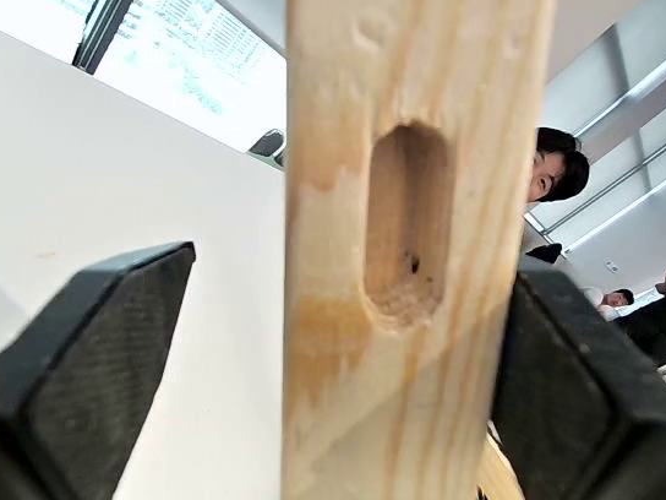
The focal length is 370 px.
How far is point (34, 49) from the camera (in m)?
0.42
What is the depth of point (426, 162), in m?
0.07
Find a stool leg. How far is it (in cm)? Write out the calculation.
Location: (418, 218)
Edges: (286, 204), (523, 206)
Span in the image = √((523 − 286)² + (206 − 204)²) = 237 px
Actual span ≈ 4.2 cm
Distance from the camera = focal length × actual span ÷ span in the image = 370 × 4.2 ÷ 237 = 6.6 cm
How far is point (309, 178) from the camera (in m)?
0.06
